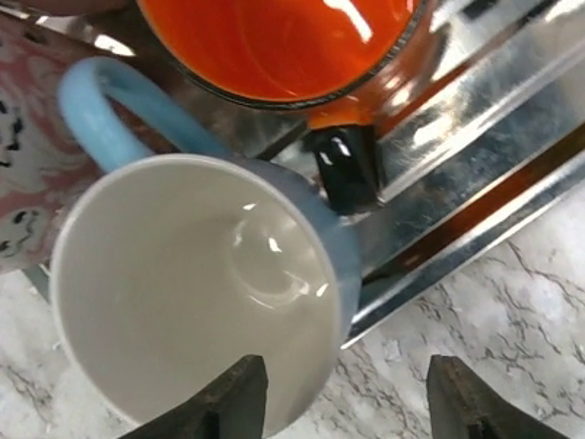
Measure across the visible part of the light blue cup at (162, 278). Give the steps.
Actual size ≈ 7.8 cm
Edge pixels: (94, 385), (240, 158)
Size in pixels = √((240 - 94)² + (385 - 158)²) = 270 px
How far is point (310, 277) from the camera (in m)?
0.254
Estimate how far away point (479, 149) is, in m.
0.238
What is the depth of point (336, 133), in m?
0.170
